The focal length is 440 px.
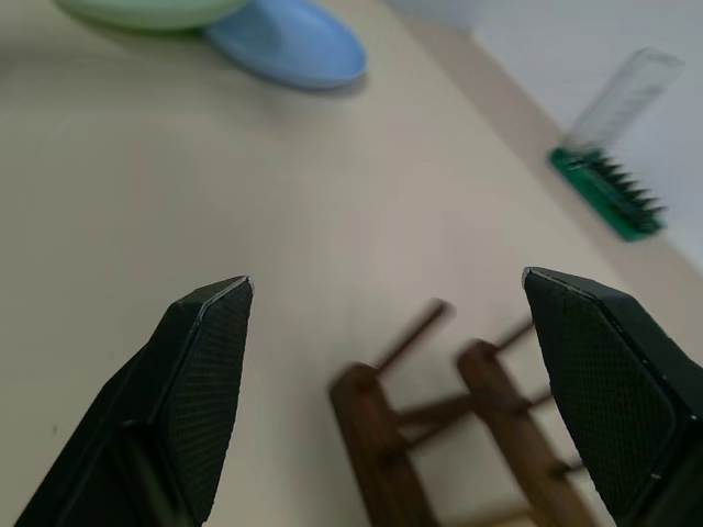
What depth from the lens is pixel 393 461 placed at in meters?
0.204

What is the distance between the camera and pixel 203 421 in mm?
71

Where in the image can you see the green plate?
[153,12]

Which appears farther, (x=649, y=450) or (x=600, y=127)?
(x=600, y=127)

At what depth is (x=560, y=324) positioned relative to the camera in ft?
0.282

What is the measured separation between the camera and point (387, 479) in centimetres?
19.8

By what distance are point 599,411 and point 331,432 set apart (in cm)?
16.7

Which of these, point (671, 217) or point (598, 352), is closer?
point (598, 352)

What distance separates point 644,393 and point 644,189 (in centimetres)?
66.1

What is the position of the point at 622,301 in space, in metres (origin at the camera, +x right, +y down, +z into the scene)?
(0.047, 0.006, 0.073)

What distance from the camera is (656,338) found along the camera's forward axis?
66 millimetres

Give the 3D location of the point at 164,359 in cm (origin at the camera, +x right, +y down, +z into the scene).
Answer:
(-2.7, 1.4, 6.5)

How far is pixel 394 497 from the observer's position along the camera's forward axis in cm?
19.4

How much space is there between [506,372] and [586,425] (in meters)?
0.205

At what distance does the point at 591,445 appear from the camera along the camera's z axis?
0.076m

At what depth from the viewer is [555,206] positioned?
0.502m

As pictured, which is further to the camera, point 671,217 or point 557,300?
point 671,217

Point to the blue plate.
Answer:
[288,42]

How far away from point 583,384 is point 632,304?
17 mm
